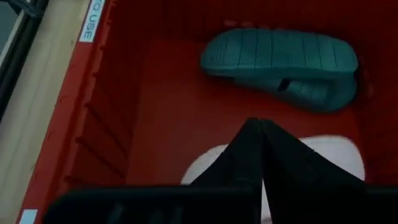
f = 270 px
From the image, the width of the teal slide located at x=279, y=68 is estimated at 112 millimeters.
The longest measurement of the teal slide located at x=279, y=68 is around 251 millimeters.
